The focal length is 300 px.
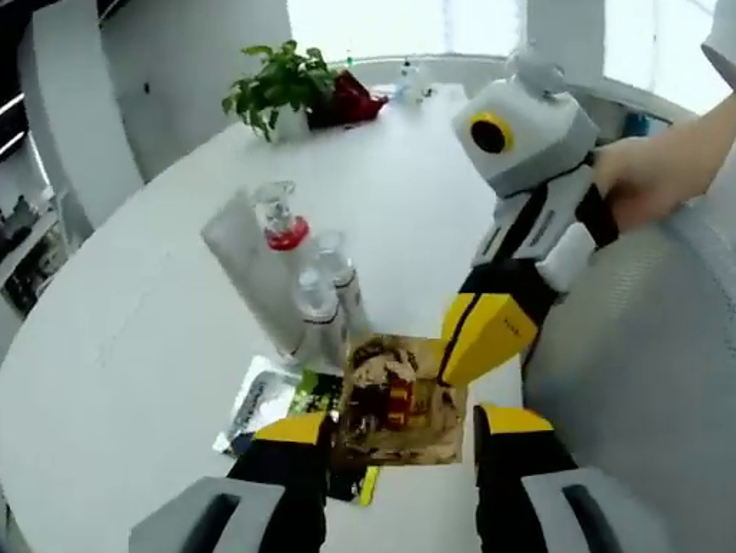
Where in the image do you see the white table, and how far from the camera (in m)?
(139,356), 0.335 m

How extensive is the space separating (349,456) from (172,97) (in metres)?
3.39

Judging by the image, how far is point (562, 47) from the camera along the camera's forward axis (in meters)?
1.38

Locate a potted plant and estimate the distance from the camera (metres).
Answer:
(282,85), 0.745 metres

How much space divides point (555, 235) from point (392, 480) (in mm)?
224

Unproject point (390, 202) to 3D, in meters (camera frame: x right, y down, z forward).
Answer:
(0.040, -0.132, 0.525)

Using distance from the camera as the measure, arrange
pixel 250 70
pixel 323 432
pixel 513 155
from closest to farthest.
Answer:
pixel 323 432 < pixel 513 155 < pixel 250 70

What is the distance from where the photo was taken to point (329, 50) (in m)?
1.89

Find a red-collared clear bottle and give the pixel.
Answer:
(282, 220)

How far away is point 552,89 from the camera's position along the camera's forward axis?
0.13 meters

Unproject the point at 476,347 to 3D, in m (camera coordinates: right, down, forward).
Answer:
(0.048, 0.032, 0.125)

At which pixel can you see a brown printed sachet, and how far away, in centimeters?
(403, 399), 12.8 centimeters

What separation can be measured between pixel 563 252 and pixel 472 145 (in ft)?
0.30

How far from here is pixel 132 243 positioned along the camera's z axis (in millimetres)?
577

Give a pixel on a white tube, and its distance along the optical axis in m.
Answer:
[246, 270], 0.212 m

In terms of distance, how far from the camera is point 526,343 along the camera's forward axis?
126 mm

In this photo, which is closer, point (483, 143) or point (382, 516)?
point (483, 143)

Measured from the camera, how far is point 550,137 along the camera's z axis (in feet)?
0.41

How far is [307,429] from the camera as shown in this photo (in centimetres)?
9.3

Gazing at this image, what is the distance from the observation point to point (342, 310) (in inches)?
10.41

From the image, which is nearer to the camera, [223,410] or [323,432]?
[323,432]

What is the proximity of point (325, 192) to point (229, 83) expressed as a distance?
2449 mm
